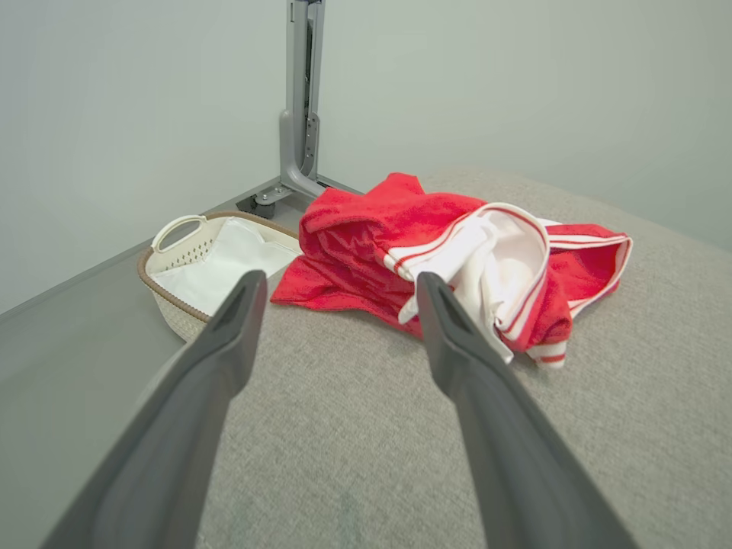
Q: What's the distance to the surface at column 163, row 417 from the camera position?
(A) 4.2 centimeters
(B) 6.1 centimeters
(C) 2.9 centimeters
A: B
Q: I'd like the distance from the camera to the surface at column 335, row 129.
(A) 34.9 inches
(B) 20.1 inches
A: A
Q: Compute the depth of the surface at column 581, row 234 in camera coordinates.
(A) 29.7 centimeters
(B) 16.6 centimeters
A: A
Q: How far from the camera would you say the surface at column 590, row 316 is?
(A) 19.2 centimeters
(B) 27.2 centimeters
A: B
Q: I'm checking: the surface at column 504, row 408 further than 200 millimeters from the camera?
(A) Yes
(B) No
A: B
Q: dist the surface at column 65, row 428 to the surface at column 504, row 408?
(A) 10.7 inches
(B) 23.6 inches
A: B
